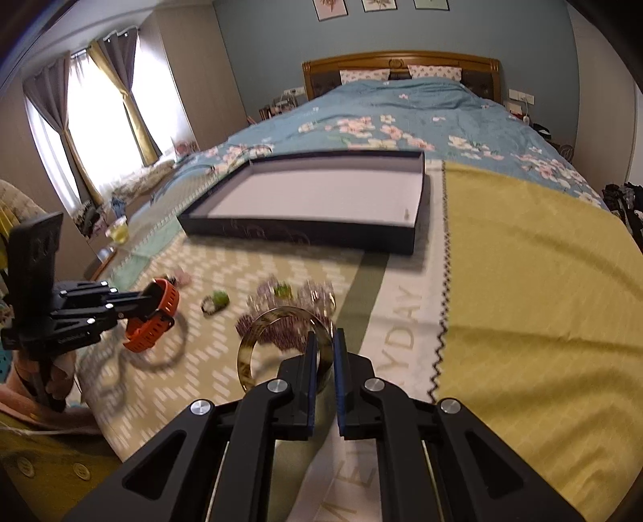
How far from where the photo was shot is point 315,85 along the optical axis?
1834 mm

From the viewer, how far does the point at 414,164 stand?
0.975 feet

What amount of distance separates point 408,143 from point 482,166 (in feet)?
0.700

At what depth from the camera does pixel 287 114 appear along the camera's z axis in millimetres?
1313

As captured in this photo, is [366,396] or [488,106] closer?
[366,396]

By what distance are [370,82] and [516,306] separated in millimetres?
2067

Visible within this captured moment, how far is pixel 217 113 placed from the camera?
2.087 metres

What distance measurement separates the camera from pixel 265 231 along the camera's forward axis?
24.1cm

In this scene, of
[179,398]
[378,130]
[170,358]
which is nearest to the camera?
[179,398]

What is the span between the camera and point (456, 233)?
20.6cm

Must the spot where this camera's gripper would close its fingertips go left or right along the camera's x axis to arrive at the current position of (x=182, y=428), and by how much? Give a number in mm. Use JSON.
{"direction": "left", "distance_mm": 39}

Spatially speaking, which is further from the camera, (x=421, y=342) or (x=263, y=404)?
(x=421, y=342)

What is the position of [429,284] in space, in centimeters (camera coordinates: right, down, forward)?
(8.1, 0.4, 17.5)

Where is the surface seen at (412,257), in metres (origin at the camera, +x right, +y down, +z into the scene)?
(0.075, -0.017, 0.197)

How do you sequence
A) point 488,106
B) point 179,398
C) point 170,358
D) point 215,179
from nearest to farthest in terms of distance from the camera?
point 179,398, point 170,358, point 215,179, point 488,106

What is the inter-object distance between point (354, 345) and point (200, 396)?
0.114 meters

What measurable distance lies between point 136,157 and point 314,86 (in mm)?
1944

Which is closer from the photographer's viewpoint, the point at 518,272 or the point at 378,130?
the point at 518,272

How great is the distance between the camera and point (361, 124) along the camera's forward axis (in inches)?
28.03

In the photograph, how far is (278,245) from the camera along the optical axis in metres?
0.245

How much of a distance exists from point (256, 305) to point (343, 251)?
89 millimetres

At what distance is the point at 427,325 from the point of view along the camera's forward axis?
0.151m

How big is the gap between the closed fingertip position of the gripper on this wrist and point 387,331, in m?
0.049

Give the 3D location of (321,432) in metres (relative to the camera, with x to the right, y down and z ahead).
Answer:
(-0.001, 0.086, 0.119)

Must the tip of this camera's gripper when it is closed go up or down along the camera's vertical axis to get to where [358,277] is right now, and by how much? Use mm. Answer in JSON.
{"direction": "up", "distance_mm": 37}

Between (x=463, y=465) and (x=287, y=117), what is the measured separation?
1532 mm

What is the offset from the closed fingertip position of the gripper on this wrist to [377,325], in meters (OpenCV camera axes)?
(0.035, -0.005, 0.031)
